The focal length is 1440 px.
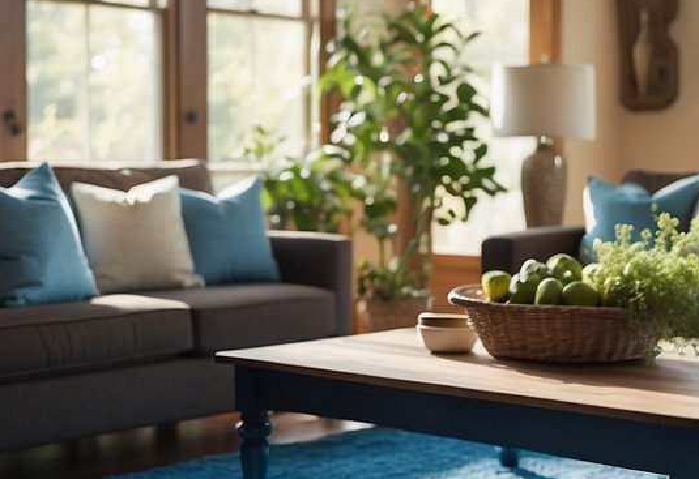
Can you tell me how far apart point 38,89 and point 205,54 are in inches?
33.8

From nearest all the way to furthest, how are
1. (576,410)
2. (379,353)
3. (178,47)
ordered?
(576,410), (379,353), (178,47)

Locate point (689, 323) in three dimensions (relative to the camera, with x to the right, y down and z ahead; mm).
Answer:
(739, 181, 3078)

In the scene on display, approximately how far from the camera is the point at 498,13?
22.4ft

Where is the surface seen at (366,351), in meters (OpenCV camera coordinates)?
(0.04, 0.28, 3.53)

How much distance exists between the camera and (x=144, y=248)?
4949mm

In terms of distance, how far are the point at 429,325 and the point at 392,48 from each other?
3681 millimetres

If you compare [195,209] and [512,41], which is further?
[512,41]

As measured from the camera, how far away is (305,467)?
4252 mm

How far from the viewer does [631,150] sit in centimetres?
682

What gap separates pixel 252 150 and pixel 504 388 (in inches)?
141

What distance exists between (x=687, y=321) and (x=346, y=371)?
0.76 meters

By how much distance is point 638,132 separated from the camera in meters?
6.79

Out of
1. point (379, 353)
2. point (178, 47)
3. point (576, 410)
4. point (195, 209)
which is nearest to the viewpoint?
point (576, 410)

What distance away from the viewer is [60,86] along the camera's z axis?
18.8ft

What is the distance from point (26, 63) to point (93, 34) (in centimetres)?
37

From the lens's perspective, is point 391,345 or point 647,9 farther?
point 647,9

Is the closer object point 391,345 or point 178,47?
point 391,345

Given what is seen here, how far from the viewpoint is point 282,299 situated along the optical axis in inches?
194

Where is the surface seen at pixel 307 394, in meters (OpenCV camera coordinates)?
(-0.10, 0.36, 3.35)

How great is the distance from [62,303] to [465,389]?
1840 mm

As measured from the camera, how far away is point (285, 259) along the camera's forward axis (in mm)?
5360

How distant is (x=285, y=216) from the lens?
625cm
